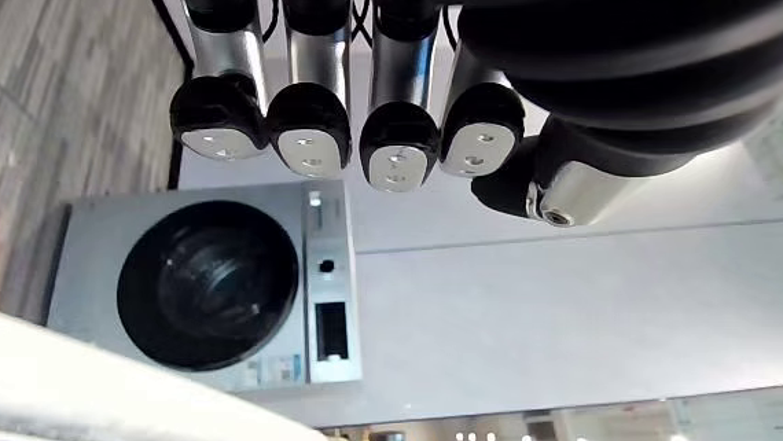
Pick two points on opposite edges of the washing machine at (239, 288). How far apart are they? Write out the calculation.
Actual size ≈ 73.1 cm
Edge pixels: (51, 302), (354, 281)
Size in pixels = √((354 − 51)² + (302 − 281)²) = 304 px
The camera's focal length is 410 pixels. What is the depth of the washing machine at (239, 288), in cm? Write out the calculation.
Depth = focal length × actual size ÷ size in pixels = 410 × 73.1 ÷ 304 = 98.6 cm
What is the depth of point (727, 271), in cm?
159.0
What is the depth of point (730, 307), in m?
1.530
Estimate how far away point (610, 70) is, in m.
0.055
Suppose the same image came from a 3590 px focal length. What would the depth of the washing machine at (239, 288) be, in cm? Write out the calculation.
Depth = focal length × actual size ÷ size in pixels = 3590 × 73.1 ÷ 304 = 863.3 cm
